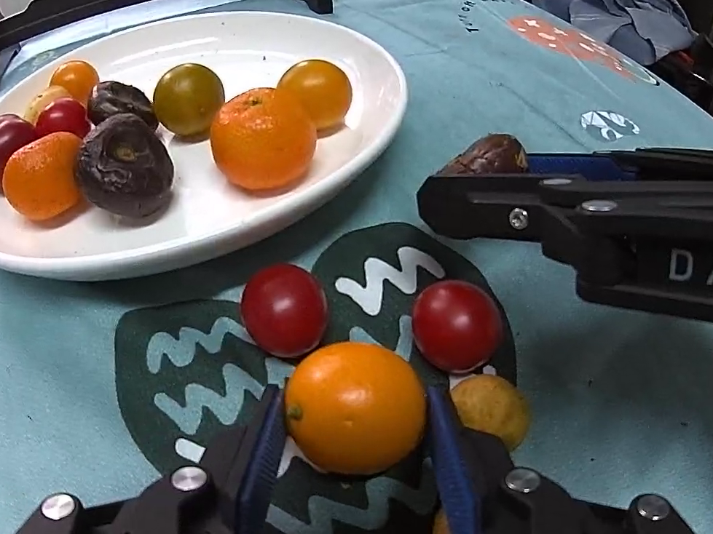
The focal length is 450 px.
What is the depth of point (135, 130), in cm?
16.7
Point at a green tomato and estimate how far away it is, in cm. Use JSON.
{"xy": [190, 93], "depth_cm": 19.6}
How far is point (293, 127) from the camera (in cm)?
17.4
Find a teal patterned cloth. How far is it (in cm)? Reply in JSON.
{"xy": [89, 396], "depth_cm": 13.0}
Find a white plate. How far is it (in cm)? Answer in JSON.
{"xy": [254, 38], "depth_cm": 28.4}
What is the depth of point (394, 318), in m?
0.163
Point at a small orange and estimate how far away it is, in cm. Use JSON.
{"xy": [355, 402], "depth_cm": 10.5}
